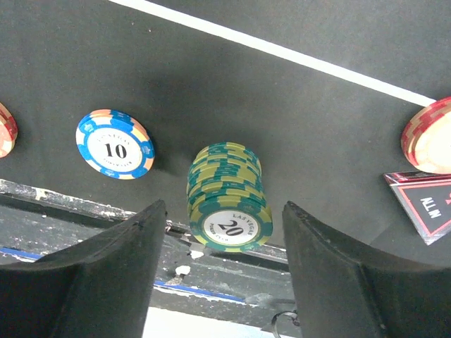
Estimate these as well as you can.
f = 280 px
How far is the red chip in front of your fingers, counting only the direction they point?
0.013 m ahead.
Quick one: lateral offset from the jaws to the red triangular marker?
0.121 m to the right or so.
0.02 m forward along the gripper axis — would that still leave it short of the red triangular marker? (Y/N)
N.
